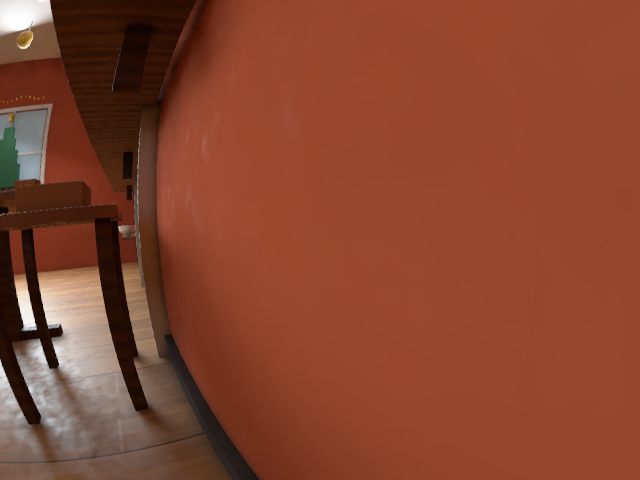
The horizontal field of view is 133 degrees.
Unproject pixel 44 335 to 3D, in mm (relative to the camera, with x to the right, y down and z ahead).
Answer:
(-993, 344, 597)

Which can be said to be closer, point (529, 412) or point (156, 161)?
point (529, 412)

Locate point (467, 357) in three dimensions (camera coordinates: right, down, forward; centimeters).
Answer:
(5.4, 4.3, 8.5)

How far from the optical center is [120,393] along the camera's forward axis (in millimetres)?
596

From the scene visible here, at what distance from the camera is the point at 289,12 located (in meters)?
0.15

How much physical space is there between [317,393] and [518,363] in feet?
0.43

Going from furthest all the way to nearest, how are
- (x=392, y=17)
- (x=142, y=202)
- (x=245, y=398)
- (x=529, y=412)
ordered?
(x=142, y=202)
(x=245, y=398)
(x=392, y=17)
(x=529, y=412)

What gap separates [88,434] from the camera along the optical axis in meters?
0.39

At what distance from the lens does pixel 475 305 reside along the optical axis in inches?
3.28

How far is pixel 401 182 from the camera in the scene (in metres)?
0.10

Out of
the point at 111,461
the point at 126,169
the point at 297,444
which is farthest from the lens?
the point at 126,169

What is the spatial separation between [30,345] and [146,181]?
1.01m

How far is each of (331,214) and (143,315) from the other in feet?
5.18

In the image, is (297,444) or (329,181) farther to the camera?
(297,444)

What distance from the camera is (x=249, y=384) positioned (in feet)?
0.86

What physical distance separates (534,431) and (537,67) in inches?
4.83

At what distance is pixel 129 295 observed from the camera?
1655 millimetres

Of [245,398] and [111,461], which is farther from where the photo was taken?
[111,461]

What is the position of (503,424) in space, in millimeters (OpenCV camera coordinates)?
(68, 69, 71)

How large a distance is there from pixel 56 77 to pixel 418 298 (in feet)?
16.04

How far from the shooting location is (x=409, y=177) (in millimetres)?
101

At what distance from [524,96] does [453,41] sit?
1.39 inches

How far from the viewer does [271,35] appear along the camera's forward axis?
17.4 centimetres
